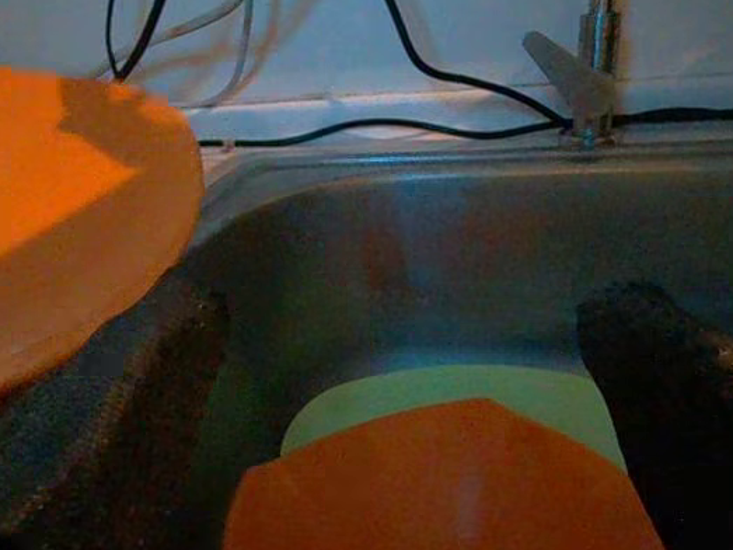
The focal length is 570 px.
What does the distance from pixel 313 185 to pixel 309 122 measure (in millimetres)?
116

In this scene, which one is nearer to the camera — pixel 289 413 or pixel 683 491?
pixel 683 491

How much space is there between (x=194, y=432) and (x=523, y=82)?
0.421 metres

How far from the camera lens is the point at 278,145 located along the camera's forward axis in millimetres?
482

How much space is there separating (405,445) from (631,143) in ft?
0.848

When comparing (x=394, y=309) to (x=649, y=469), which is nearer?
(x=649, y=469)

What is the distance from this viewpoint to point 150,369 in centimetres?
6.9

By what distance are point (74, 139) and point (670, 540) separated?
258mm

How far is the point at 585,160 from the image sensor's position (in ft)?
1.237

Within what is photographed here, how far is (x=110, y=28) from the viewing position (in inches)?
18.84

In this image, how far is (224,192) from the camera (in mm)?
378

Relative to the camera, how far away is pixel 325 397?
396 millimetres

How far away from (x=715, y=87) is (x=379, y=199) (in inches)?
10.76

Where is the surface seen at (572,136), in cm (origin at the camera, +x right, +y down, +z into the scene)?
(15.1, -10.2, 40.3)

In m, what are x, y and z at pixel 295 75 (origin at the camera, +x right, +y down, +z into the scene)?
(-0.063, -0.175, 0.479)

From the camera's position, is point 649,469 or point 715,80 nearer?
point 649,469

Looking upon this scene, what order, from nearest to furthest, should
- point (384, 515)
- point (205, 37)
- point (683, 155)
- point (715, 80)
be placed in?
point (384, 515) → point (683, 155) → point (715, 80) → point (205, 37)

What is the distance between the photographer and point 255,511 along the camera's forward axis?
272 millimetres

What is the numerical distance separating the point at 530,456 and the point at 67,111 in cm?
29.2

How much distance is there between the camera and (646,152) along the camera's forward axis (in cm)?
37.3

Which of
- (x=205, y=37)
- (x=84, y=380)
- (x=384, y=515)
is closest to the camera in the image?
(x=84, y=380)

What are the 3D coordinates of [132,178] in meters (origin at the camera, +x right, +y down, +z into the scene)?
(-0.094, -0.039, 0.222)

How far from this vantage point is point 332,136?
1.568 feet
